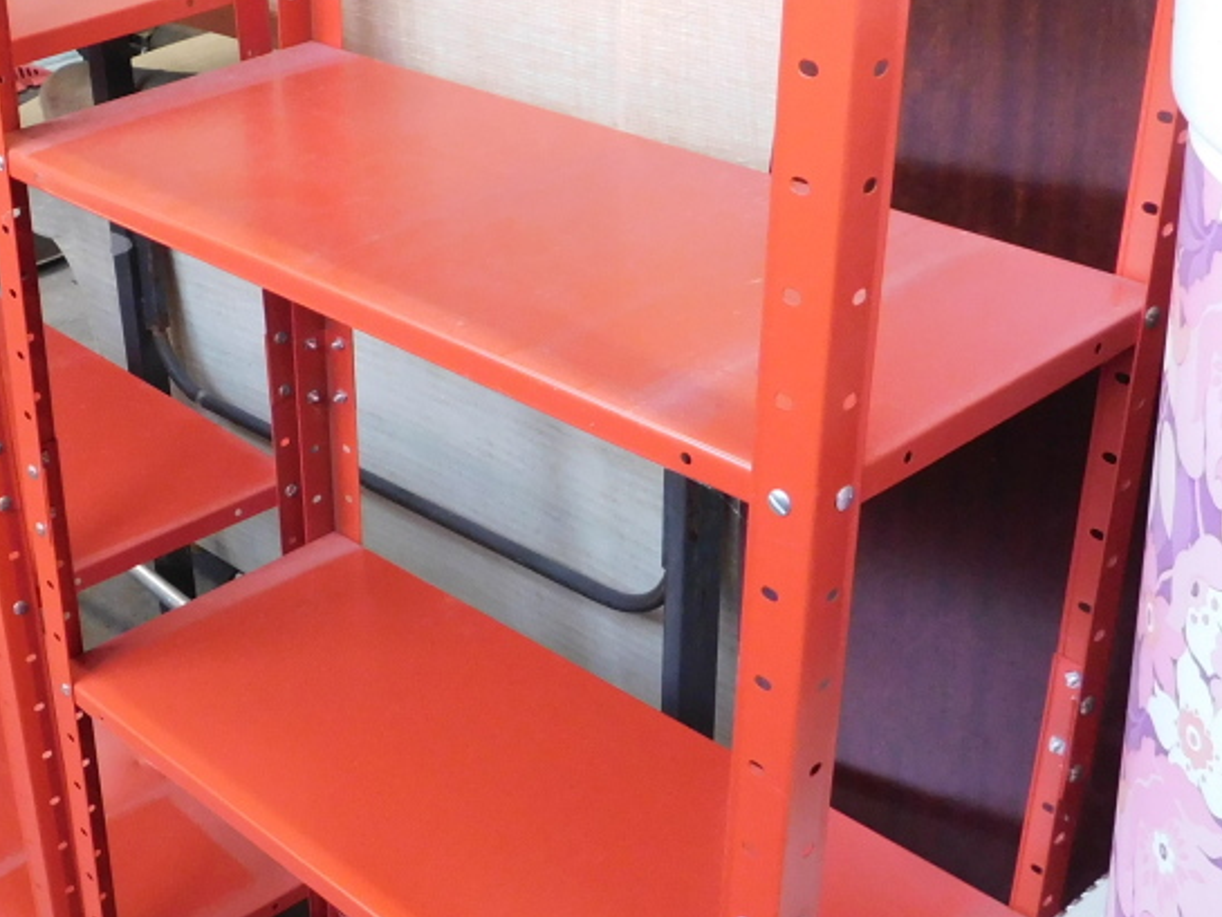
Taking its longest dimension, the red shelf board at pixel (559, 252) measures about 0.72 meters.
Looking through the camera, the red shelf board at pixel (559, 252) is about 1.58 meters away.
